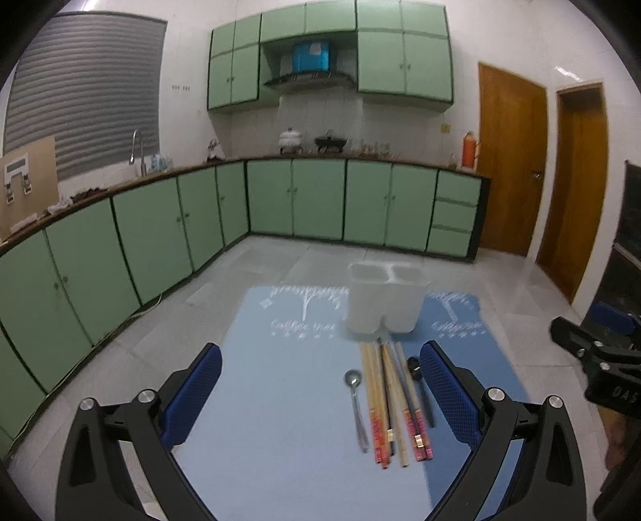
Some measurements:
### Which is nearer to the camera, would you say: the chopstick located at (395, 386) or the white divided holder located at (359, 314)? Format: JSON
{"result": "chopstick"}

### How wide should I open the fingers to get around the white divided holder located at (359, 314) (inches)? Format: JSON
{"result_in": 2.7}

